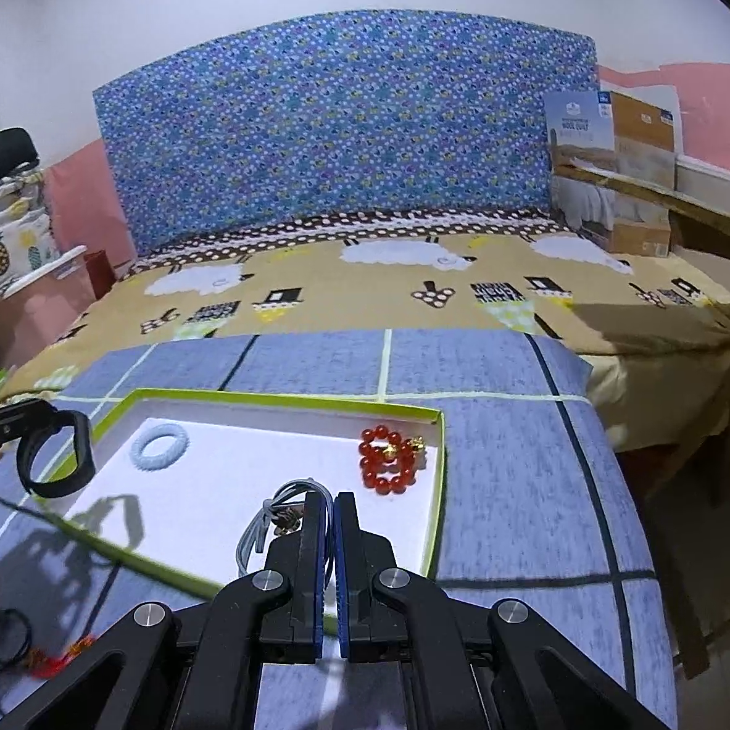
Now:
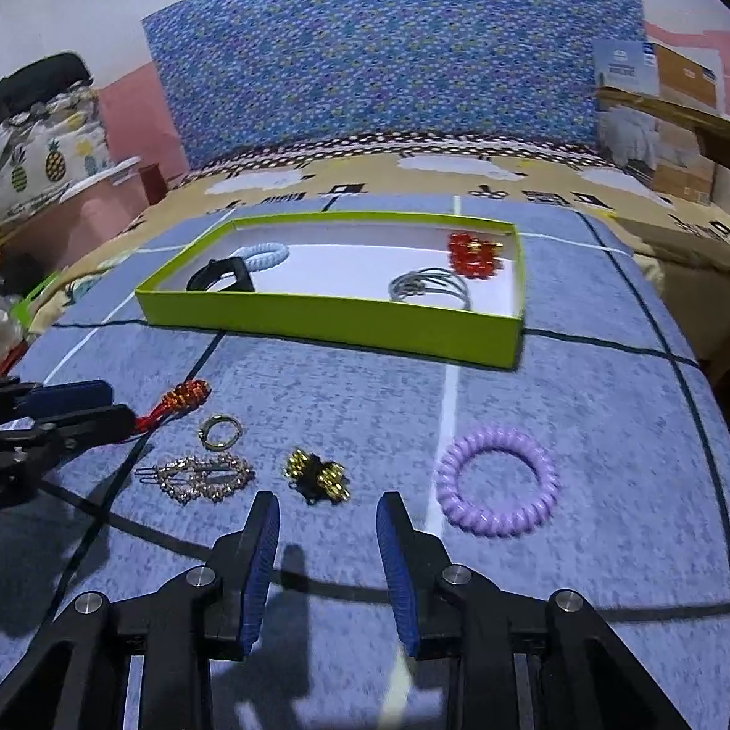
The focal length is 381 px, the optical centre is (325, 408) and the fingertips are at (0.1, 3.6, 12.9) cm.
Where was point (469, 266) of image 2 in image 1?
[382, 480]
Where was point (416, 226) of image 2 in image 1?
[330, 414]
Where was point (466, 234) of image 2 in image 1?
[384, 426]
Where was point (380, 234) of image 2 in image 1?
[290, 421]
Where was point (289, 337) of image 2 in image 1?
[178, 586]
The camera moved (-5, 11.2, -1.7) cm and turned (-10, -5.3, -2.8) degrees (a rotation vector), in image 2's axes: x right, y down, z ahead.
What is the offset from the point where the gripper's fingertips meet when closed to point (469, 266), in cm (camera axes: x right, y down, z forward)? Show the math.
In image 1: (382, 480)
Lens distortion: too large to triangulate
Depth by eye: about 25.4 cm
Right of the camera: about 10.7 cm
Down from the camera: about -10.6 cm
Offset = (right, down, depth) - fingertips = (10.7, -10.6, 25.4) - (0.1, 3.6, 12.9) = (10.6, -14.2, 12.5) cm
Would the fingertips close on that exact spot? no
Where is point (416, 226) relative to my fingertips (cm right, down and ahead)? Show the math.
In image 1: (330, 414)
Lens distortion: too large to triangulate
Depth by eye: about 29.3 cm
Right of the camera: about 7.8 cm
Down from the camera: about -15.6 cm
Offset = (right, down, depth) - fingertips = (7.8, -15.6, 29.3) - (0.1, 3.6, 12.9) = (7.7, -19.2, 16.4) cm
Would the fingertips close on that exact spot? no
